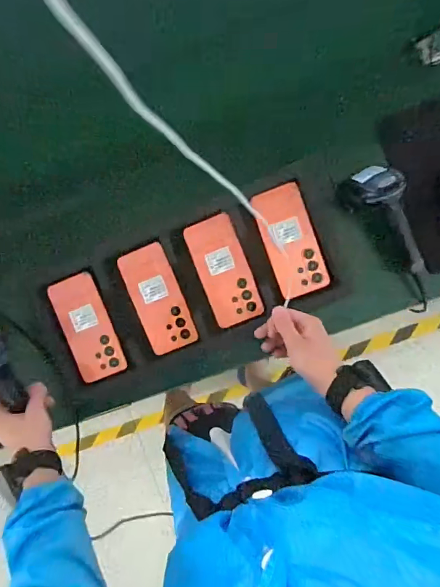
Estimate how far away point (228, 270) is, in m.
0.653
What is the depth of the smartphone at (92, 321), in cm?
67.5
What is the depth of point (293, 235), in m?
0.646
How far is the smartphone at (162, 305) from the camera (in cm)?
67.1
